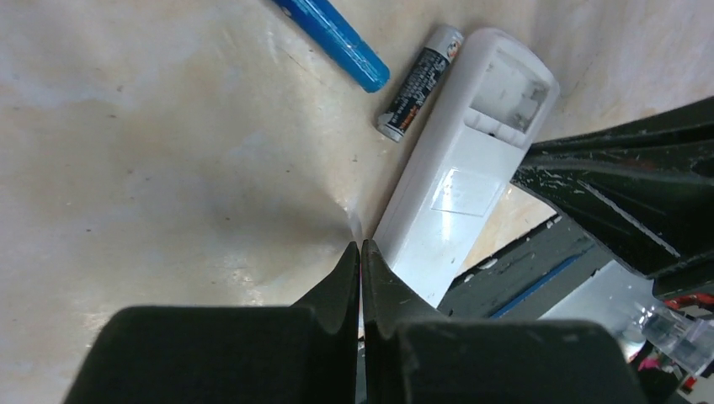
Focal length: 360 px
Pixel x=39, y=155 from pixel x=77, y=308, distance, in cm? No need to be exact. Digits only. 5
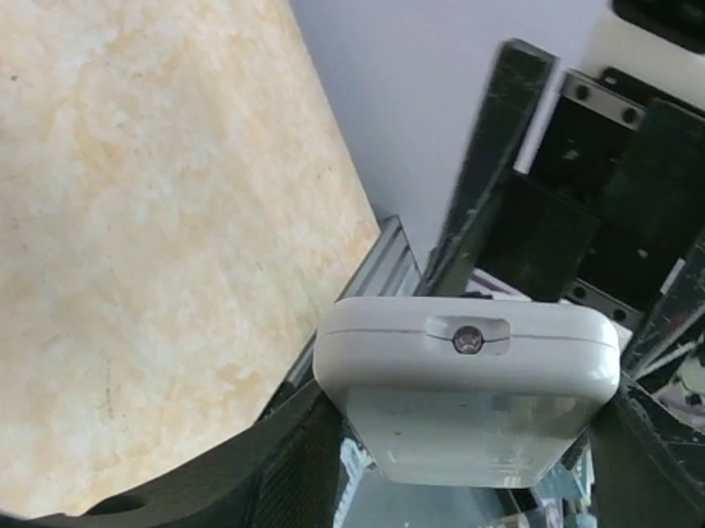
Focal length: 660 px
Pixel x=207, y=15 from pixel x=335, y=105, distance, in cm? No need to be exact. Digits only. 27
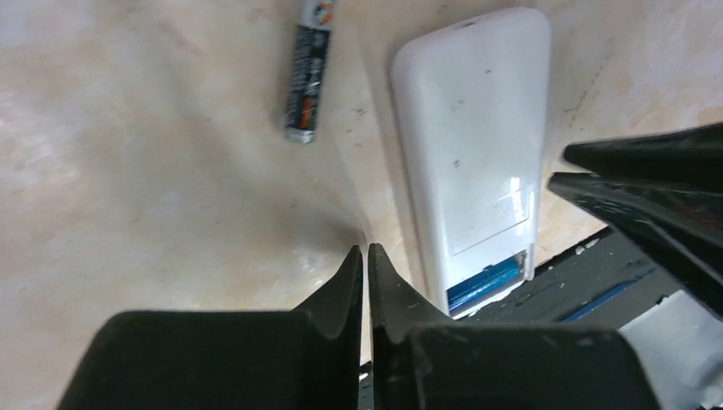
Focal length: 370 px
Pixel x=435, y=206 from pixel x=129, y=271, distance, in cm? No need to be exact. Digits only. 11
